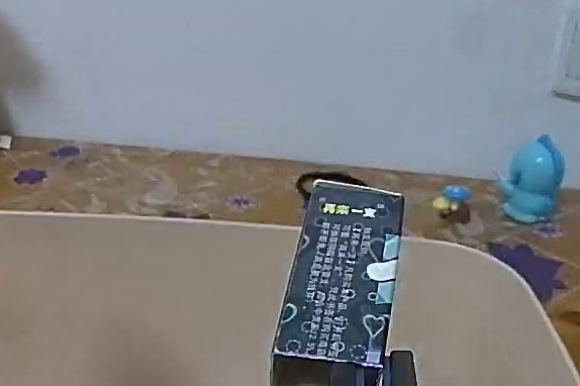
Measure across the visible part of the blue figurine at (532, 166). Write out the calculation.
True size ≈ 7.6 cm
Edges: (517, 221), (542, 134)
Size in pixels = √((542 - 517)² + (221 - 134)²) = 91 px
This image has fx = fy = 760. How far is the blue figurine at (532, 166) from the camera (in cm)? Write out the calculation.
Distance = focal length × true size / size in pixels = 760 × 7.6 / 91 = 63.5 cm
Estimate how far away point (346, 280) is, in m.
0.139
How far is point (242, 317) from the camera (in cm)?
34.9
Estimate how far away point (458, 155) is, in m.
0.689
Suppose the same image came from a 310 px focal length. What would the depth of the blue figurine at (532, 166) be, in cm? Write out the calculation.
Distance = focal length × true size / size in pixels = 310 × 7.6 / 91 = 25.9 cm
